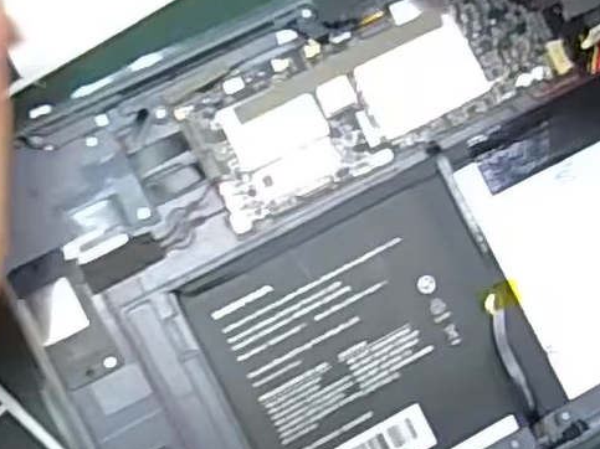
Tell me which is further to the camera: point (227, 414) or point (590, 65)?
point (590, 65)

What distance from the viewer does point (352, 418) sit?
10.14 inches

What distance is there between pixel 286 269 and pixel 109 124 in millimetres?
70

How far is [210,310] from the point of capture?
0.257m

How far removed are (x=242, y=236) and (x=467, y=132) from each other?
8.1 cm

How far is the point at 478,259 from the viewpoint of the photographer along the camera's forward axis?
0.876ft

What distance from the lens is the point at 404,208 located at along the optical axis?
0.269m

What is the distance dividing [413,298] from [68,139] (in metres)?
0.117

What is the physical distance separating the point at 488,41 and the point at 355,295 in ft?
0.312

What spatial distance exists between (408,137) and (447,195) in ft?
0.074

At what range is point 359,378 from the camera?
25.9 centimetres

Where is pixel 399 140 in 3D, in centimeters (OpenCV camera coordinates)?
(3.2, -2.6, 27.0)

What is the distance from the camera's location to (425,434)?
259 millimetres

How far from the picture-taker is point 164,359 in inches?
10.05

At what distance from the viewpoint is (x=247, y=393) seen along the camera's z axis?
0.255 m

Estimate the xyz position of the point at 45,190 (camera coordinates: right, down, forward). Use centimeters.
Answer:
(-7.7, -1.0, 25.6)

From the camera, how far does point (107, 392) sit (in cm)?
25.1

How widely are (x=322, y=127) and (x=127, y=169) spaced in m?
0.062

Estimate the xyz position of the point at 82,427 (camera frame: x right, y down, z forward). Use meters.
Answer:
(-0.066, 0.062, 0.248)
